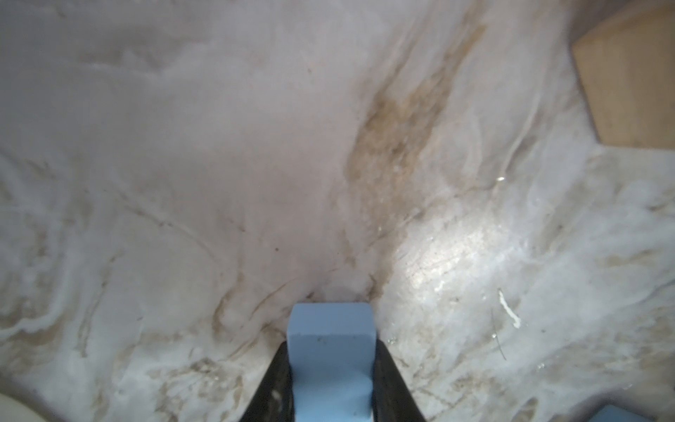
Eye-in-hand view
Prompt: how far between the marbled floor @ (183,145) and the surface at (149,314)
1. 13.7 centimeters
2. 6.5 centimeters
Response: 2. 6.5 centimeters

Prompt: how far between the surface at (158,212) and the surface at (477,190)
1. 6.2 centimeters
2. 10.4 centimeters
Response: 2. 10.4 centimeters

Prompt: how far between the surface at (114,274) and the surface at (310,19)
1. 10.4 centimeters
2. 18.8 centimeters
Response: 1. 10.4 centimeters

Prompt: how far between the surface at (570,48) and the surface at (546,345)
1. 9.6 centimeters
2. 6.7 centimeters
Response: 1. 9.6 centimeters

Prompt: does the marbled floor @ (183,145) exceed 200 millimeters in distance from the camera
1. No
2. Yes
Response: 1. No

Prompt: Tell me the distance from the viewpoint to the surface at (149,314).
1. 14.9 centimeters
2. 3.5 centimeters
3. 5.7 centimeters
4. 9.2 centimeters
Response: 4. 9.2 centimeters

